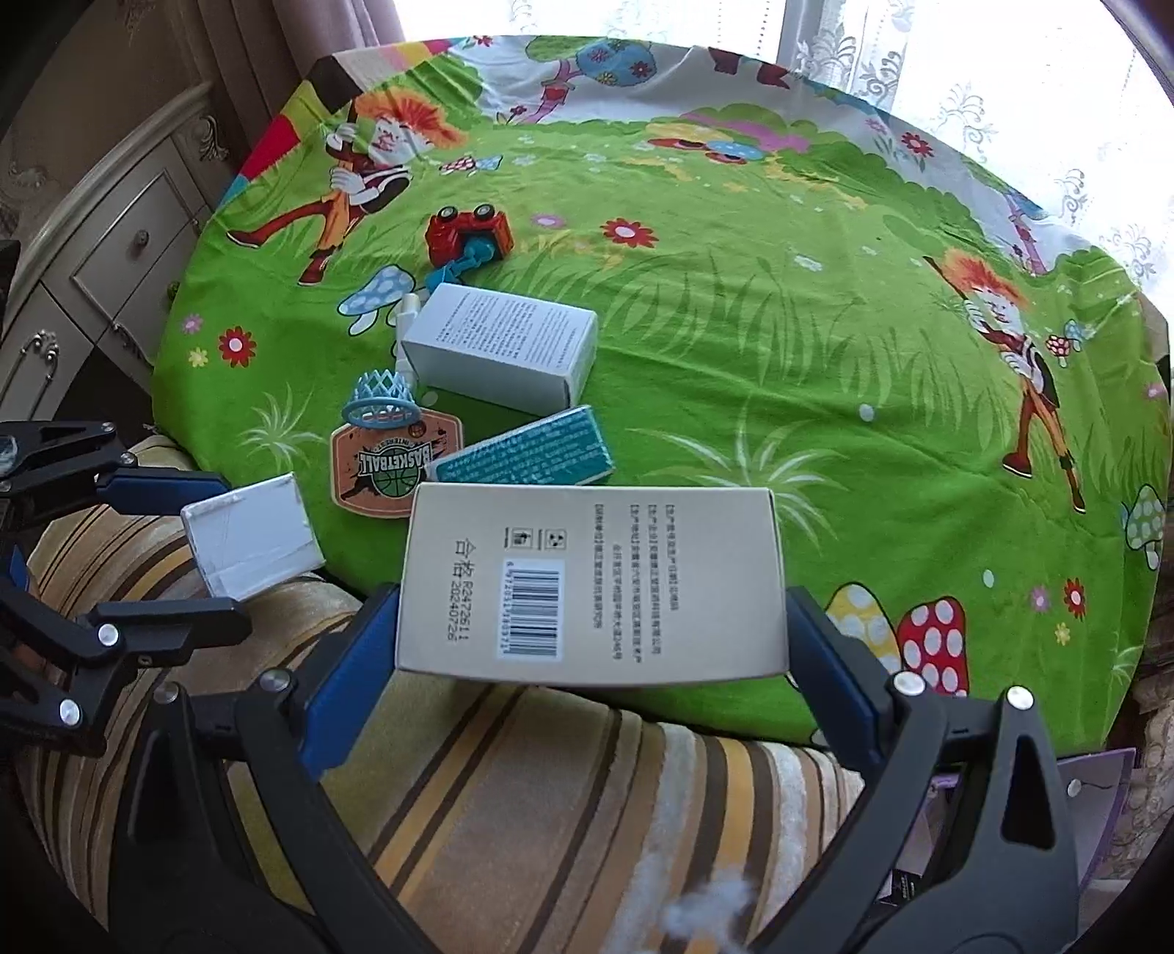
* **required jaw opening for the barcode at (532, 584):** 1.4 centimetres
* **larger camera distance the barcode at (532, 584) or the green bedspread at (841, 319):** the green bedspread
